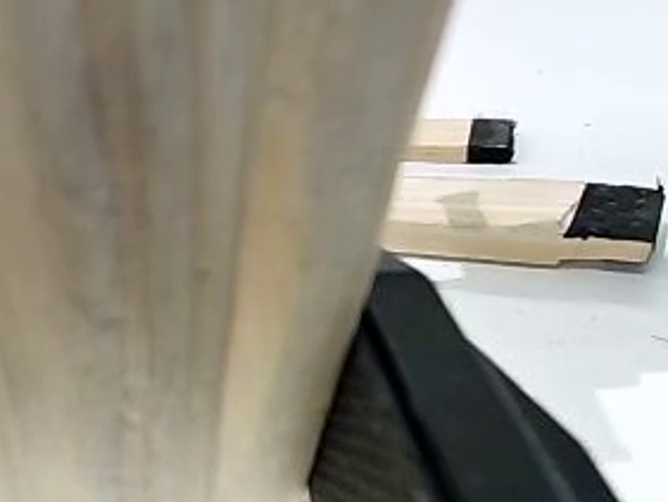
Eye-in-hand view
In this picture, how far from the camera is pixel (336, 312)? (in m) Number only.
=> 0.065
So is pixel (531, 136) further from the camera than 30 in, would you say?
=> no
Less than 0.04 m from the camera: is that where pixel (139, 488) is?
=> no
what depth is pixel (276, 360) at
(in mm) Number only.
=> 66
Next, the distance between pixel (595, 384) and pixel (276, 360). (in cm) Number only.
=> 22.5
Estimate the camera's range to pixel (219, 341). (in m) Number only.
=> 0.062
